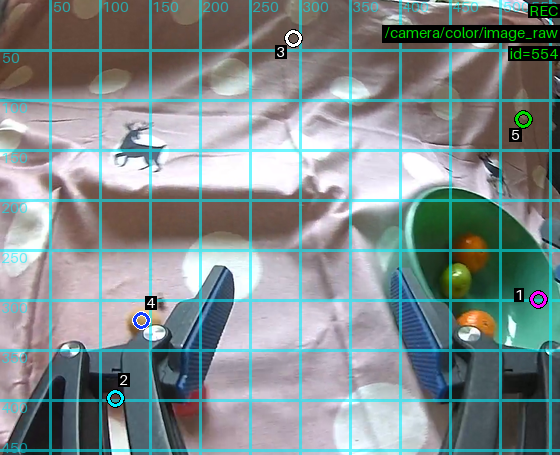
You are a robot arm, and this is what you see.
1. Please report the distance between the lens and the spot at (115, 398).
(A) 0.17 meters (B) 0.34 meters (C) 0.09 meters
(A)
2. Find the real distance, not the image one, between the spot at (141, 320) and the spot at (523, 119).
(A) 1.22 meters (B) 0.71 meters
(B)
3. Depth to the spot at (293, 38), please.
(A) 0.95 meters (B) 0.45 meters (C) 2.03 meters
(B)
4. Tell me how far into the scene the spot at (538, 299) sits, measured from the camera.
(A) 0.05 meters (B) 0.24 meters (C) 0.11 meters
(B)
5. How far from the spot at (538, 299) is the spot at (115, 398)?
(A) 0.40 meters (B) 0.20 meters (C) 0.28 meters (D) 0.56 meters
(A)
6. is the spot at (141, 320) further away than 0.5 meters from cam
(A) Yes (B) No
(B)
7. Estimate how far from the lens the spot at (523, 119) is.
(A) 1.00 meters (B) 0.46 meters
(B)
